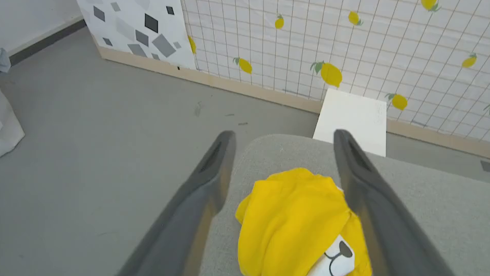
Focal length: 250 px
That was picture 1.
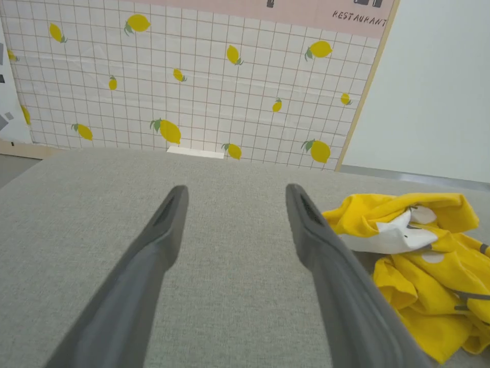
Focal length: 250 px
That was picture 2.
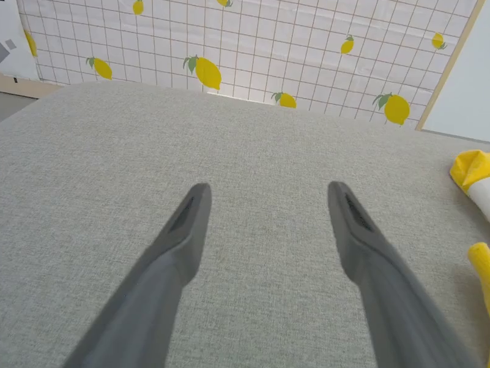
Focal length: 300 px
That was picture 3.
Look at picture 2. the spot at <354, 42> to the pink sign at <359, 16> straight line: 71 mm.
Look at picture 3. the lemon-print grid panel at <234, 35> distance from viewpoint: 817 mm.
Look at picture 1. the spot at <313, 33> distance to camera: 769 mm.
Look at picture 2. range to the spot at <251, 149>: 974 mm.
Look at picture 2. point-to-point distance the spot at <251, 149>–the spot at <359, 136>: 521 mm.
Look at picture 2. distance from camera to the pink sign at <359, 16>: 754 mm.
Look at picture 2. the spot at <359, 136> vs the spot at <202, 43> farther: The spot at <359, 136>.
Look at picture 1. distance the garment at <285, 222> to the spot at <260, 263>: 50 mm.
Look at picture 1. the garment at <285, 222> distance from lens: 276 mm.
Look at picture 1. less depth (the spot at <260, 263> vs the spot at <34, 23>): The spot at <260, 263>.
